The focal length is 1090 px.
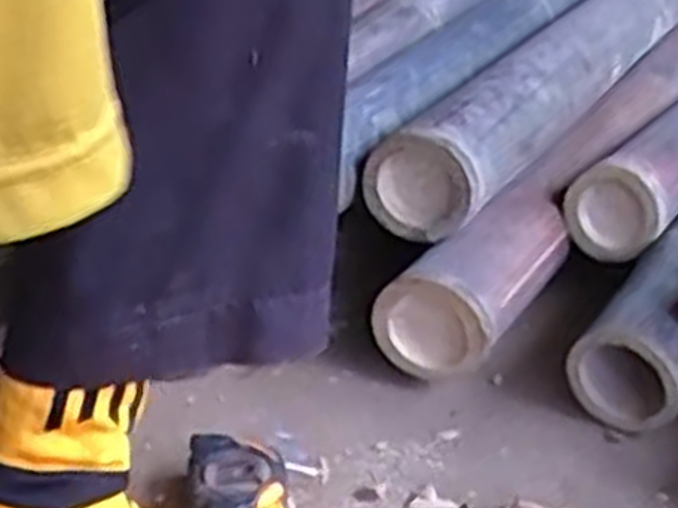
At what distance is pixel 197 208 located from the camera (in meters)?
0.478

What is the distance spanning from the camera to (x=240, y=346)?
51.3cm

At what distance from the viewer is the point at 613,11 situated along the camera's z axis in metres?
1.059

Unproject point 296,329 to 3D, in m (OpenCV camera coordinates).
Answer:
(-0.020, 0.036, 0.516)

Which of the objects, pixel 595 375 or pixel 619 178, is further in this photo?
pixel 619 178

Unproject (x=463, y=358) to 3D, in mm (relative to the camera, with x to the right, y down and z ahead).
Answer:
(83, 70, 721)

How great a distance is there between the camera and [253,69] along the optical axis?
47.0cm

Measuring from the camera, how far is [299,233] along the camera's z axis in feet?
1.680

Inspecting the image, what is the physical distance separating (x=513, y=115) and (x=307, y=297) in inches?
13.28

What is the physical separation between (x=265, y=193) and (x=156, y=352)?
0.090 metres

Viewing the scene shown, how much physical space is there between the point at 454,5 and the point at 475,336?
53.9 cm

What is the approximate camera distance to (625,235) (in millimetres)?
788

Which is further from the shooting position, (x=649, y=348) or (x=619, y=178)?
(x=619, y=178)

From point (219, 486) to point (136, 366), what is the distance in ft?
0.471

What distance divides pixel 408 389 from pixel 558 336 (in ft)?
0.426

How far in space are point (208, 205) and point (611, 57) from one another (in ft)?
1.946

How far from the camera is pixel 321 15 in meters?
0.474

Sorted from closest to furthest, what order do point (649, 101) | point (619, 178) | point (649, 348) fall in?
point (649, 348) → point (619, 178) → point (649, 101)

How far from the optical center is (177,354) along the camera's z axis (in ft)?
1.682

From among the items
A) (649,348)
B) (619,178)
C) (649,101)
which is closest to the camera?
(649,348)

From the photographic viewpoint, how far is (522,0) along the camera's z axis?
3.551 feet

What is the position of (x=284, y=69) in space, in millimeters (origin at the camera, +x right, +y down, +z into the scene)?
(-23, -78, 477)

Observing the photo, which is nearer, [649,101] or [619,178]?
[619,178]
